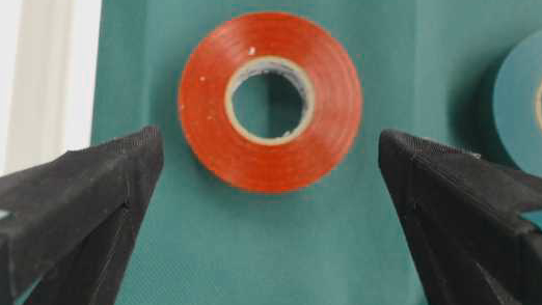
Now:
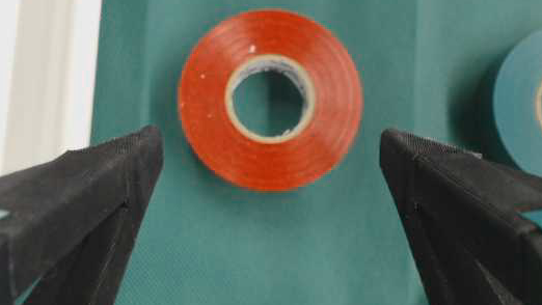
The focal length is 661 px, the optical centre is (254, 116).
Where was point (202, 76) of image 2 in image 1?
[202, 78]
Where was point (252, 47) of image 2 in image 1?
[252, 49]
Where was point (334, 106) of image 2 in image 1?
[334, 107]
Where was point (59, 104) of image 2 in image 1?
[60, 106]
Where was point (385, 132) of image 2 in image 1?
[384, 132]
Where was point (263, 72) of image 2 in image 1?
[262, 74]
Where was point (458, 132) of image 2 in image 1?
[458, 132]
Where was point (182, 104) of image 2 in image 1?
[182, 105]
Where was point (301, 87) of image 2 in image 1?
[301, 89]
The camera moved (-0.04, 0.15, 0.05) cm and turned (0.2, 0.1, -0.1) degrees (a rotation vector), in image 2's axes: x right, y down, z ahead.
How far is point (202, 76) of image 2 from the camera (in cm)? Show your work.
Same point in image 1: (202, 78)
Lens distortion: small
Corrected for the turn = (202, 78) rotated by (-0.2, -0.1, 0.1) degrees = (201, 80)
Disparity in y = 80 − 76 = 4 px, too small to triangulate
Depth ≈ 26.7 cm
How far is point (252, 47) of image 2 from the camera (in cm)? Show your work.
Same point in image 1: (252, 49)
Lens distortion: small
Corrected for the turn = (252, 49) rotated by (-0.2, -0.1, 0.1) degrees = (251, 51)
Disparity in y = 51 − 47 = 4 px, too small to triangulate
Depth ≈ 27.0 cm
